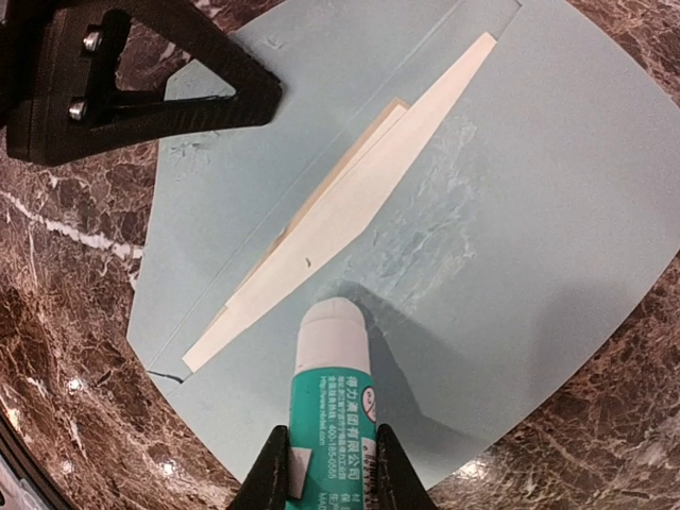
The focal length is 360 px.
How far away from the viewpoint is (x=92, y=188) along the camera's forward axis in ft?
0.498

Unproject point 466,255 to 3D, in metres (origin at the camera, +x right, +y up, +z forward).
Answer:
(0.041, 0.000, 0.104)

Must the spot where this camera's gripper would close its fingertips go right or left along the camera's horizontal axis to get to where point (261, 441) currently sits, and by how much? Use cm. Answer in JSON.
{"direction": "left", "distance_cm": 2.7}

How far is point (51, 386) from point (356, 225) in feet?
0.698

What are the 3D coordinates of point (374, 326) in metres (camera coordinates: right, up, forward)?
(0.014, -0.022, 0.113)

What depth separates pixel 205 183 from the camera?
0.426 ft

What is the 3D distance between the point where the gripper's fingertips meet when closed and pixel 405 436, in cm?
3.2

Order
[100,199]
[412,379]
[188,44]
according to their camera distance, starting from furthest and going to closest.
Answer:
[100,199]
[412,379]
[188,44]

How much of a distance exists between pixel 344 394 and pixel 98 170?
6.07 inches

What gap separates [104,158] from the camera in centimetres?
14.9

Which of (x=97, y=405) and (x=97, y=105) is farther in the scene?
(x=97, y=405)

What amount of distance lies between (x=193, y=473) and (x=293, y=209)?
0.418 ft

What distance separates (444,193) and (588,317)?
61 millimetres

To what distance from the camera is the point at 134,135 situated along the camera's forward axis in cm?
9.8

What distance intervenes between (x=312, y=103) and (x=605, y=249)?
10.7 centimetres

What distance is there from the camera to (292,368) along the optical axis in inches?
4.77

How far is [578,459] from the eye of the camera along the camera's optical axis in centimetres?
9.4

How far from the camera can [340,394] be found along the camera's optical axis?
0.085 metres

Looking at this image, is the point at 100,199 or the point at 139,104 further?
the point at 100,199

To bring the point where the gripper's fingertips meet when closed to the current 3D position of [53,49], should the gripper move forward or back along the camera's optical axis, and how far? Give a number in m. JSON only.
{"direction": "back", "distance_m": 0.029}

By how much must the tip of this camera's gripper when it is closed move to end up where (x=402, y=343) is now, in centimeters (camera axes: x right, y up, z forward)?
(2.2, 2.4, 1.7)

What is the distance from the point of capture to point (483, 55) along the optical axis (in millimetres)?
100

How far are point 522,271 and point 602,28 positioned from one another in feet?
0.312

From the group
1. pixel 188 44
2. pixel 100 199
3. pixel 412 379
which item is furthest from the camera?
pixel 100 199

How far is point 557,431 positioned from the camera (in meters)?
0.097

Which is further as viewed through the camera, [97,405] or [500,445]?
[97,405]

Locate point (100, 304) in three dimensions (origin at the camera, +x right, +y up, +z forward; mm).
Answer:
(-111, -24, 152)
